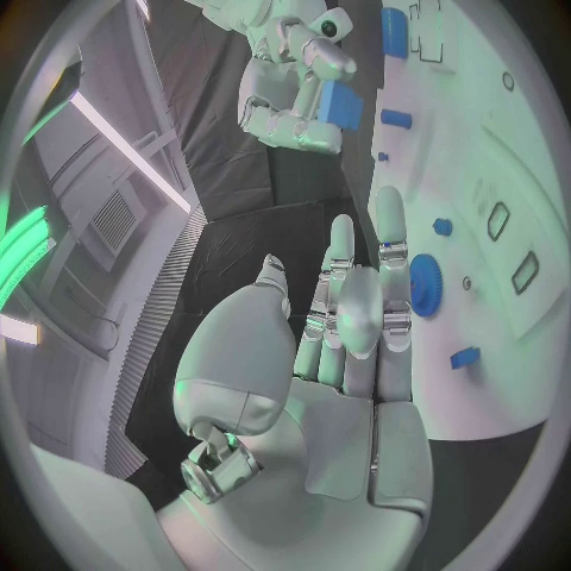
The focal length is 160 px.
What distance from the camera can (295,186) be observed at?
113.9cm

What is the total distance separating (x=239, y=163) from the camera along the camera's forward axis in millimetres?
1010

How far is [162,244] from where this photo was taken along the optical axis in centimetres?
162.6

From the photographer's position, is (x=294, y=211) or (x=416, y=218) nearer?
(x=416, y=218)

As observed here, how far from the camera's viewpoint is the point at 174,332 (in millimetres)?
932

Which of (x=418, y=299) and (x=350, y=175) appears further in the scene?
(x=350, y=175)

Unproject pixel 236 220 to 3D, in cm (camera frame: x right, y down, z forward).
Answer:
(-45.6, -46.3, 134.4)

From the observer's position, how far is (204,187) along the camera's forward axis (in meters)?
1.172

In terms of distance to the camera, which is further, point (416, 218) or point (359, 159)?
point (359, 159)

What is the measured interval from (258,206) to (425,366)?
135.2 cm

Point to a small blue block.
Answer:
[339, 106]

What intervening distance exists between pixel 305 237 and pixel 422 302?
0.918 m

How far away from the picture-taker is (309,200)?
1.204 metres

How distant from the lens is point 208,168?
3.401 feet

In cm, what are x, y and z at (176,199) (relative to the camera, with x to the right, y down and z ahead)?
(-133.5, -83.7, 157.8)

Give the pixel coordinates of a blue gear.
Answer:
(425, 284)

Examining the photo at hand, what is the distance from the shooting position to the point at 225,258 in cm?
114.1

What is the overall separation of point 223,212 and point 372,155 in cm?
138.6

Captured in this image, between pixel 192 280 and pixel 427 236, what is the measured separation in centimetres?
135.7
